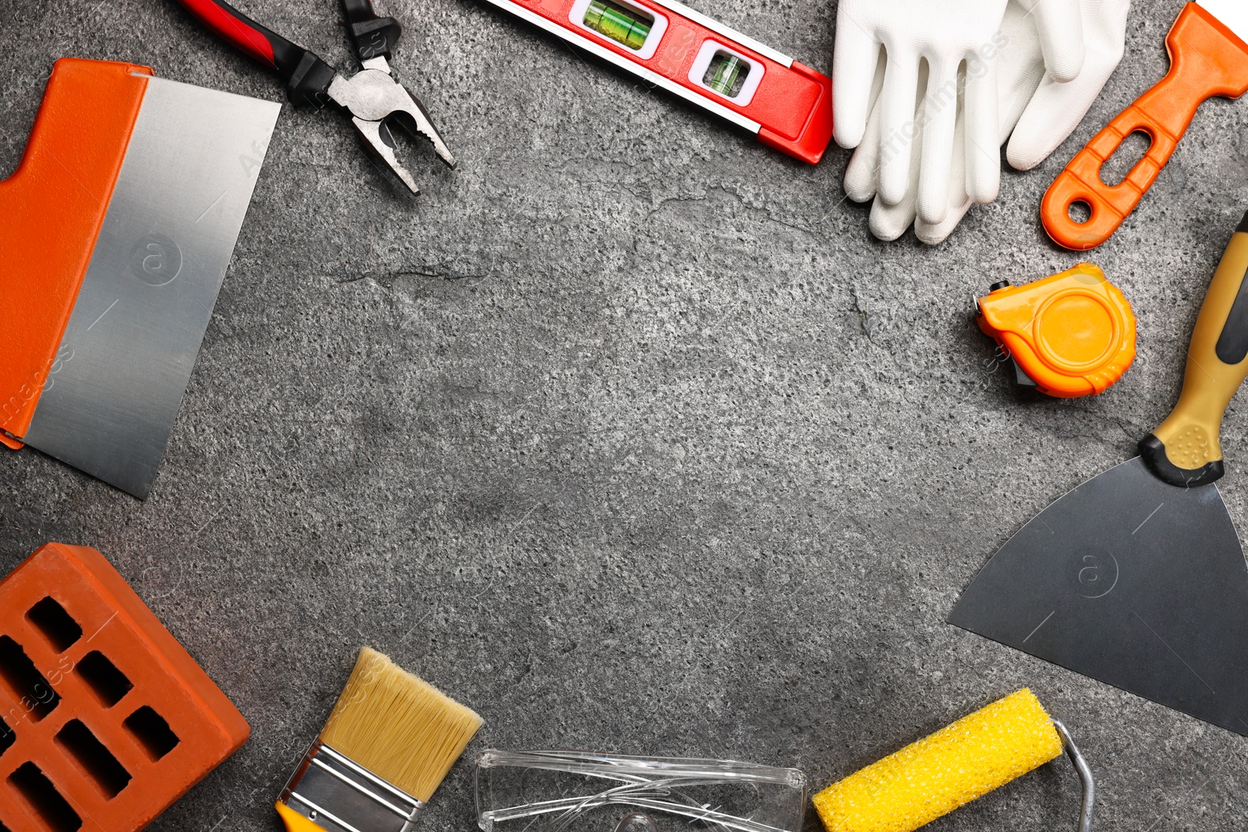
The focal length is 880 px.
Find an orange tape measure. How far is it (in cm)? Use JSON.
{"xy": [1064, 331], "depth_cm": 34.1}
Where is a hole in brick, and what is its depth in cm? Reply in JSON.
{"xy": [93, 757], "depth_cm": 34.2}
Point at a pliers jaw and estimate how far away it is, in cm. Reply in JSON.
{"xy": [386, 112], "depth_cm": 34.7}
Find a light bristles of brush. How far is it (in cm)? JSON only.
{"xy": [398, 726], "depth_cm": 34.2}
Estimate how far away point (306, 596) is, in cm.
35.8
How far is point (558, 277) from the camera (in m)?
0.360
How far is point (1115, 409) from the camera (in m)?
0.364
